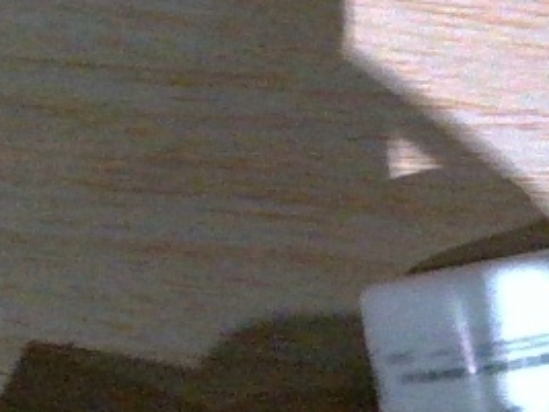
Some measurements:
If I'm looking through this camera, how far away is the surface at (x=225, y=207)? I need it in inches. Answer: Roughly 4 in
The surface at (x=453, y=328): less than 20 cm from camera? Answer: Yes
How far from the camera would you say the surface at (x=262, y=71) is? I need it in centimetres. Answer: Roughly 11 cm
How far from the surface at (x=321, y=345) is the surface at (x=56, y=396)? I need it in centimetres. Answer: Roughly 4 cm
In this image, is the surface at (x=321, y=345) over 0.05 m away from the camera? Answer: Yes
